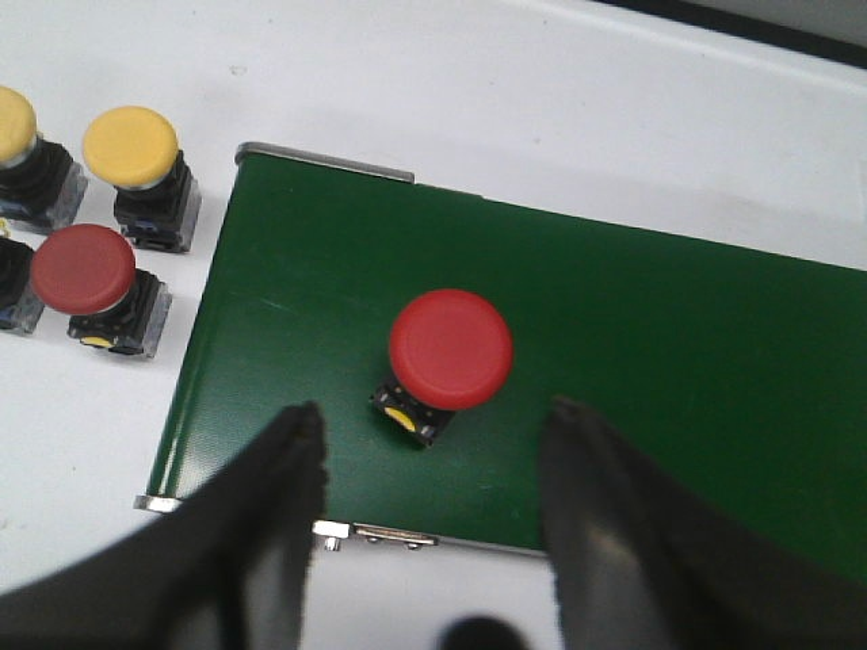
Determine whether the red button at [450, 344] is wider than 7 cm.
no
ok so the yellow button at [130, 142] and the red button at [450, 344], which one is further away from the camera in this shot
the yellow button
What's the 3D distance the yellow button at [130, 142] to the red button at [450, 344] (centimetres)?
roughly 16.7 cm
